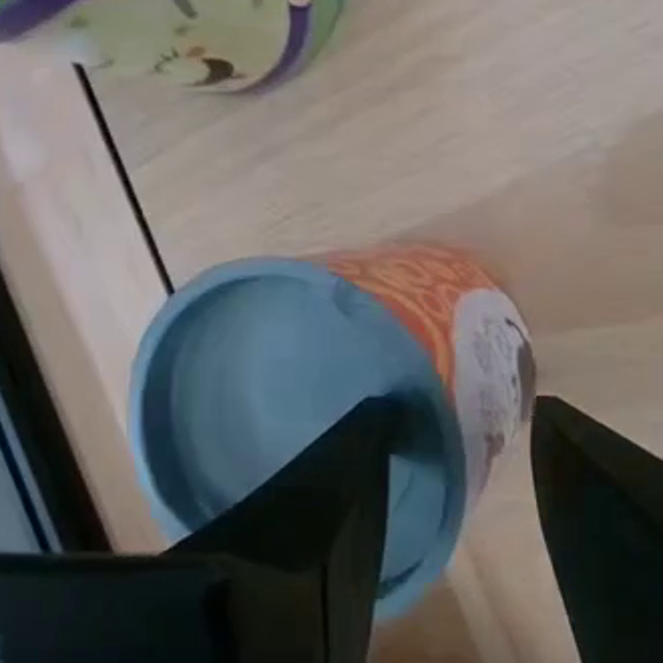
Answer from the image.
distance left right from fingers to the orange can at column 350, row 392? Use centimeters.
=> left: 1.8
